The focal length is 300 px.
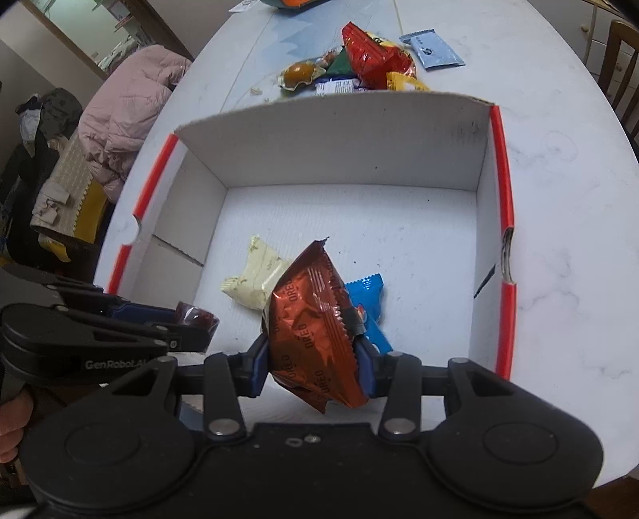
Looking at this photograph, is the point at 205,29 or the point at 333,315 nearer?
the point at 333,315

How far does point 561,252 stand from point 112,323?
0.33m

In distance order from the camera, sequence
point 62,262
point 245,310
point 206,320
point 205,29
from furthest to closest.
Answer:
point 62,262 > point 205,29 > point 245,310 > point 206,320

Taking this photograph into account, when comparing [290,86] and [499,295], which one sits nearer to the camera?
[499,295]

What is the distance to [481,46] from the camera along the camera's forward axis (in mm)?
292

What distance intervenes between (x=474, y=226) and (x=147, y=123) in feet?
3.38

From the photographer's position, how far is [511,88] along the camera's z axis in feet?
0.84

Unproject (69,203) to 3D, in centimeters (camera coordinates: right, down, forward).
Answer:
(-145.8, -41.0, 129.2)

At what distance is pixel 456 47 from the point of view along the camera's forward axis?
0.30 metres

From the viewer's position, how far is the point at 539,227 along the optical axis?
0.21 meters

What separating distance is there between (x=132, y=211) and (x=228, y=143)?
26.0 centimetres

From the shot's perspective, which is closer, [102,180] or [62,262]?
[102,180]

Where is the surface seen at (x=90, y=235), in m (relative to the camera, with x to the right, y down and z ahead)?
(-1.409, -0.235, 1.483)

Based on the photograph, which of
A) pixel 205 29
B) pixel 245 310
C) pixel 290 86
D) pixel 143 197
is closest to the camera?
pixel 143 197

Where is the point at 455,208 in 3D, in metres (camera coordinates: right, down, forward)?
(0.127, -0.057, 0.240)

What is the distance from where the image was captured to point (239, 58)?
467 mm

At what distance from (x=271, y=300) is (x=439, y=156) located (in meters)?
0.18

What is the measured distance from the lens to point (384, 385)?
0.306 ft

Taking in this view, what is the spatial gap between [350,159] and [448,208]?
9.8 cm

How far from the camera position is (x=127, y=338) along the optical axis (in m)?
0.12

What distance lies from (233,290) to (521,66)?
470 mm

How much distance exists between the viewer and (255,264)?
0.24 meters

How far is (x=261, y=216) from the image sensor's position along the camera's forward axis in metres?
0.31
